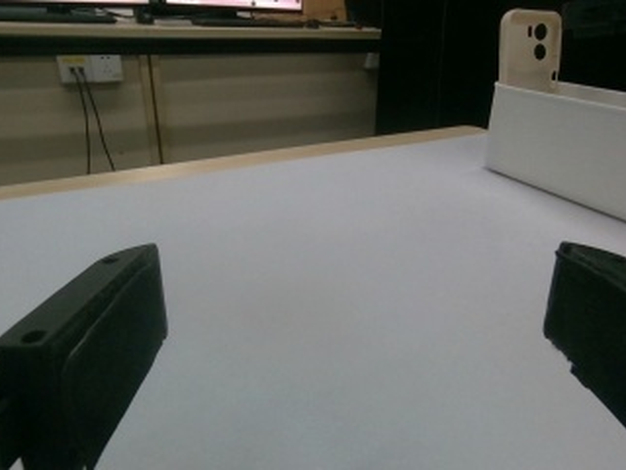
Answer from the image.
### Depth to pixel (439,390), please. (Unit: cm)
20.4

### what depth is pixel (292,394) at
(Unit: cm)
19.6

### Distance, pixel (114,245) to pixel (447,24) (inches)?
57.0

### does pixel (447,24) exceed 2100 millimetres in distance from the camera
no

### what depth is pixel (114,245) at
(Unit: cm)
29.9

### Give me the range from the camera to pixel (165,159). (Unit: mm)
1516

